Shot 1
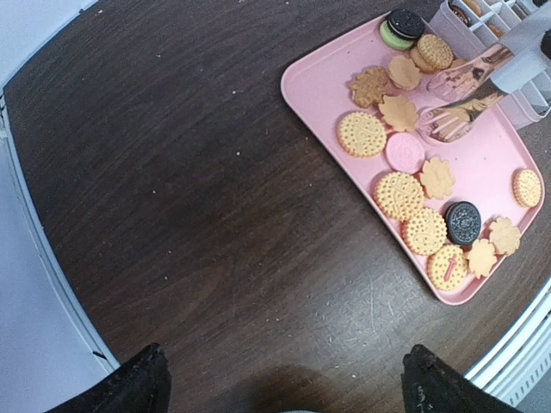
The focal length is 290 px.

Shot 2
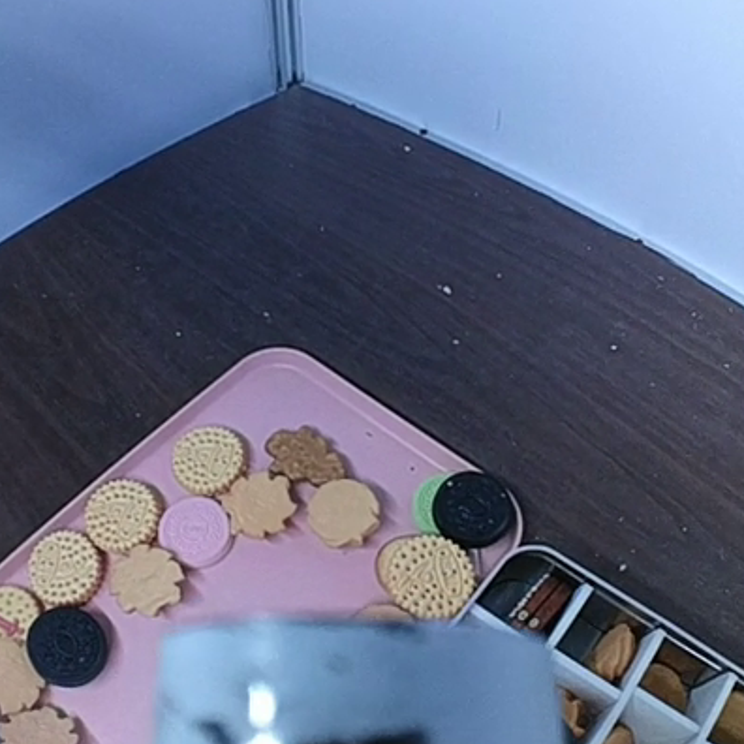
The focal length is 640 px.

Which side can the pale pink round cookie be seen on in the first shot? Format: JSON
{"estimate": "right"}
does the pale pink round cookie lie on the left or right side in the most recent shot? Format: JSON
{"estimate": "left"}
